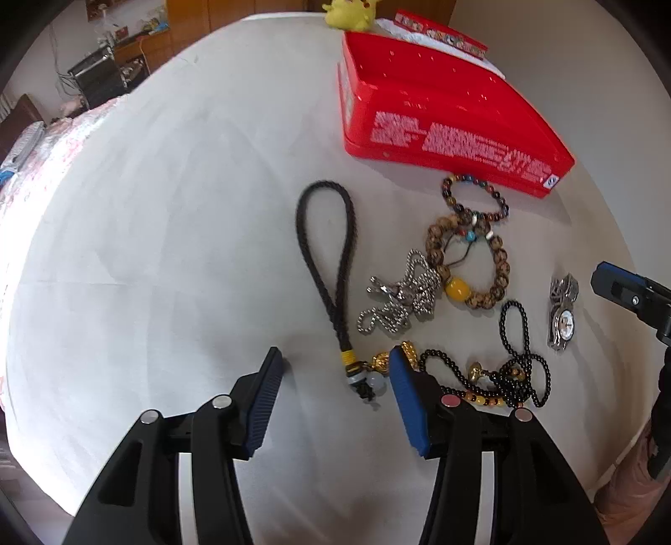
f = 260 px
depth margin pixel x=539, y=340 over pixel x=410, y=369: 6 cm.
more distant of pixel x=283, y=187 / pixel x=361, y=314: Pixel x=283, y=187.
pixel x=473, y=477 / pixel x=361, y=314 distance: 11 cm.
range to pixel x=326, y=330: 13 cm.
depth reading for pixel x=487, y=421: 6 cm.
